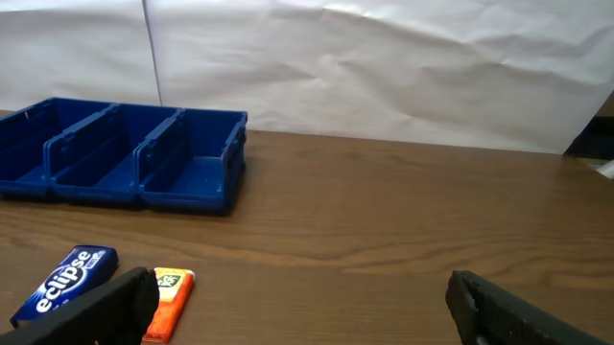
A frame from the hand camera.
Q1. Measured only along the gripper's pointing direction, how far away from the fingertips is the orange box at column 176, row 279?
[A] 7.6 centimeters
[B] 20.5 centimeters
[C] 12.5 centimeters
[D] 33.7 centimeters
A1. [C] 12.5 centimeters

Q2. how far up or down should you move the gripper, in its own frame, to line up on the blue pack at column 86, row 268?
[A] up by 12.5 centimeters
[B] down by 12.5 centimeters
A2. [B] down by 12.5 centimeters

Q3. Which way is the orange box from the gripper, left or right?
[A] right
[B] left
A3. [B] left

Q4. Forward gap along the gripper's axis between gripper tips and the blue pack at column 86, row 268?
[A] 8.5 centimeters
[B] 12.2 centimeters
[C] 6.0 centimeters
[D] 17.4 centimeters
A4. [B] 12.2 centimeters

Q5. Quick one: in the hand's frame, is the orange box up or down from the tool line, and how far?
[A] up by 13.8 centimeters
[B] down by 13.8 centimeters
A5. [B] down by 13.8 centimeters

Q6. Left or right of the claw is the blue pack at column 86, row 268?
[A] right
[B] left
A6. [B] left

